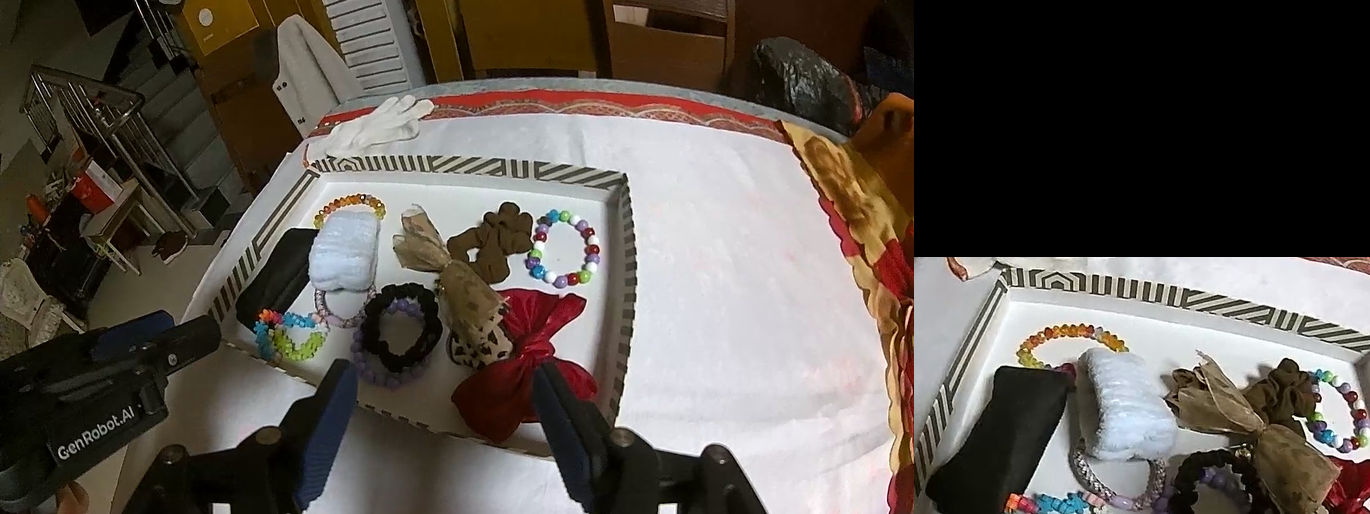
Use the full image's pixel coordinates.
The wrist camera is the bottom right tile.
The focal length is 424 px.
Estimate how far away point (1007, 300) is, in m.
0.335
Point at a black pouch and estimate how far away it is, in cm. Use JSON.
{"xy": [1000, 453], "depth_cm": 23.6}
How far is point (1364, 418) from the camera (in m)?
0.280
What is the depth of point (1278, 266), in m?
0.398
